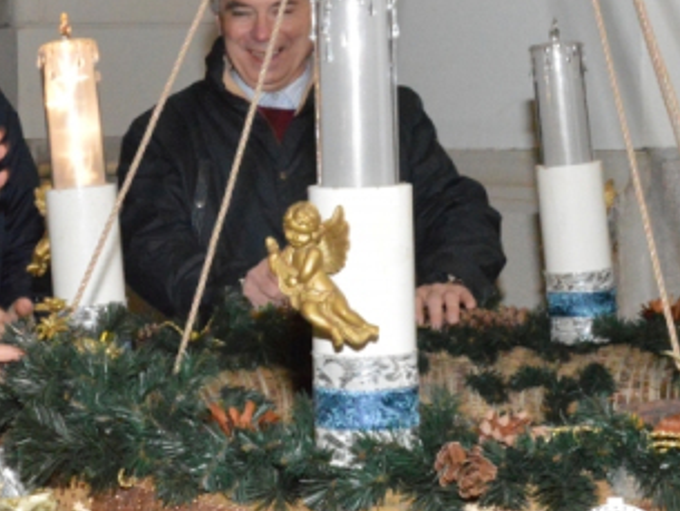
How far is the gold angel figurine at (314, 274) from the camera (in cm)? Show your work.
Edges: (298, 201), (340, 350)
True size ≈ 17.0 cm
Size in the image = √((340 - 298)² + (350 - 201)²) = 155 px
Focal length ≈ 1530 px
Depth = focal length × true size / size in the image = 1530 × 17.0 / 155 = 167.8 cm
